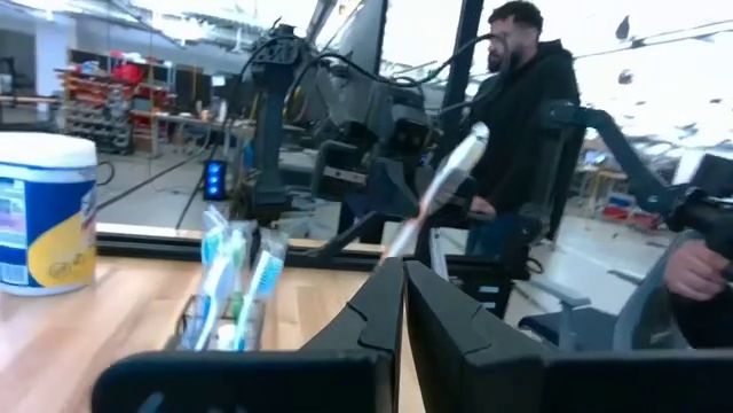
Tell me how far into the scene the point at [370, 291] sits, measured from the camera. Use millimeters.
83 millimeters.
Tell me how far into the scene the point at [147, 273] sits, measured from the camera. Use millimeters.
644 millimeters.
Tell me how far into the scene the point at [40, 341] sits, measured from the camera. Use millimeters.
438 millimeters.
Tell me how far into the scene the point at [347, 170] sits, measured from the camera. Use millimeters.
396 millimeters.
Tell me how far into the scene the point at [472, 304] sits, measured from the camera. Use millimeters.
76 millimeters.
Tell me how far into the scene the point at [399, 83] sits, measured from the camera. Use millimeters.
445 millimeters.
